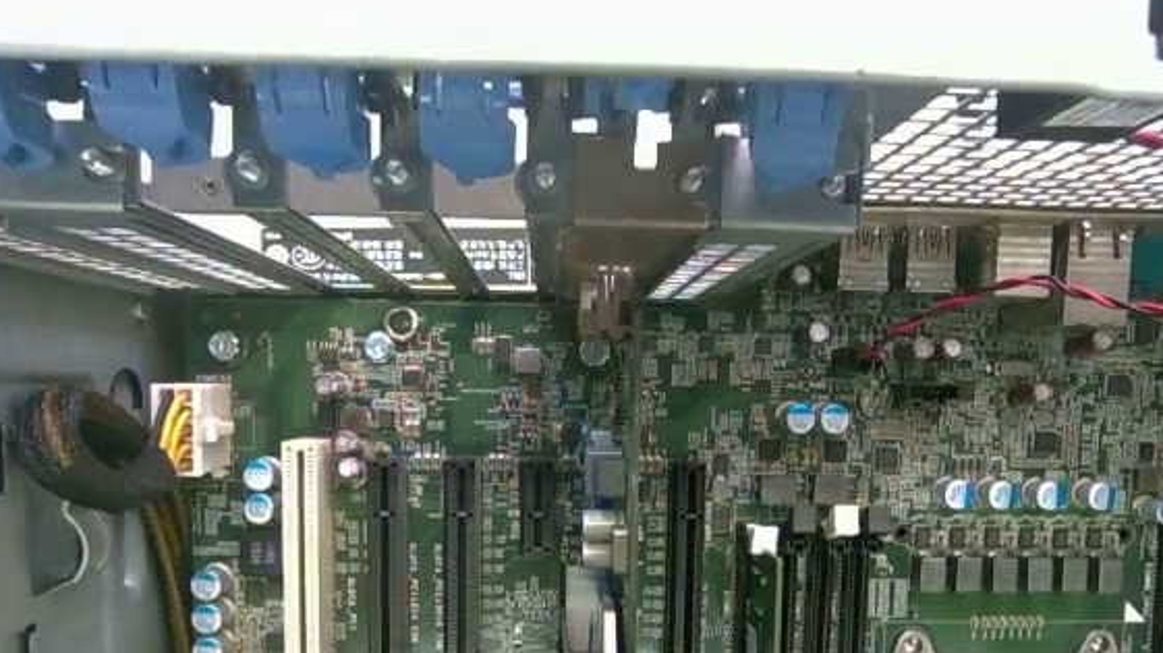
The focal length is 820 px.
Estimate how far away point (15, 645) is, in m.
0.16
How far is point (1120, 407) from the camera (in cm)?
23.1
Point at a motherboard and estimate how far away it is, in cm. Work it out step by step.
Position in the image: (875, 564)
Opposite edges: (196, 519), (1155, 565)
Size in the image = √((1155 − 196)² + (565 − 519)²) = 960 px
Real size ≈ 27.2 cm
Distance from the camera = focal length × real size / size in the image = 820 × 27.2 / 960 = 23.2 cm
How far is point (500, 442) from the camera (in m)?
0.23
